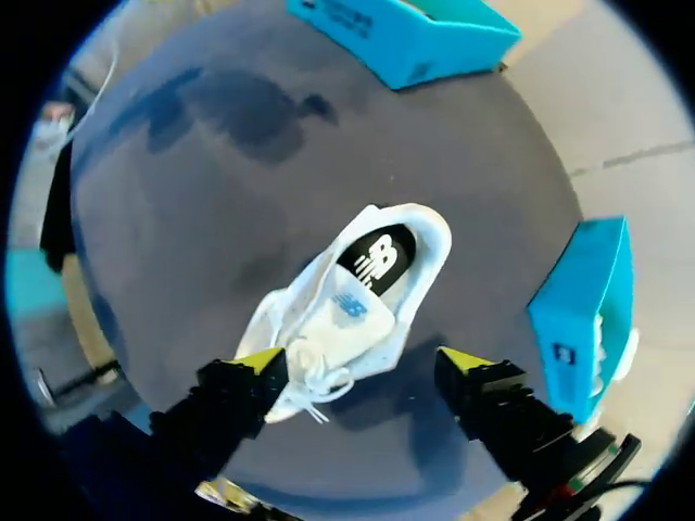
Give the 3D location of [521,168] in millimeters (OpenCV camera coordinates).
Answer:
(284, -176, 309)

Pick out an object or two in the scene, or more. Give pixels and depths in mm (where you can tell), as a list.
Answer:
- black insole (375,259): 223 mm
- laces (316,380)

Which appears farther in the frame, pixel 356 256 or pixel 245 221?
pixel 245 221

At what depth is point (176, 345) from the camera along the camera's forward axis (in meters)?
0.221

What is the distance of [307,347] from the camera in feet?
0.550

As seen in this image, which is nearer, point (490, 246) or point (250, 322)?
point (250, 322)

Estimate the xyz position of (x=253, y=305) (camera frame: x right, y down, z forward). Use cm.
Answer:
(-12.7, 4.5, 24.2)

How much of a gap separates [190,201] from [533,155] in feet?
1.901

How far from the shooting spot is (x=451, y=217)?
11.12 inches

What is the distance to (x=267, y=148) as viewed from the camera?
0.783 feet

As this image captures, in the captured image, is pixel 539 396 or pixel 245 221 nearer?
pixel 245 221

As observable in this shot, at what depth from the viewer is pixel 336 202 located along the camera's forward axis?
256 millimetres

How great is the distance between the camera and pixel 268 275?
245 millimetres

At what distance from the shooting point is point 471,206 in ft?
0.945

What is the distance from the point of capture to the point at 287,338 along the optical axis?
16.6cm

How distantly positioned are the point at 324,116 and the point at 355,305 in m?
0.243

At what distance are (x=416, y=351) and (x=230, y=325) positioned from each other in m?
0.237

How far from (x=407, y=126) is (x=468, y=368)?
0.303 metres
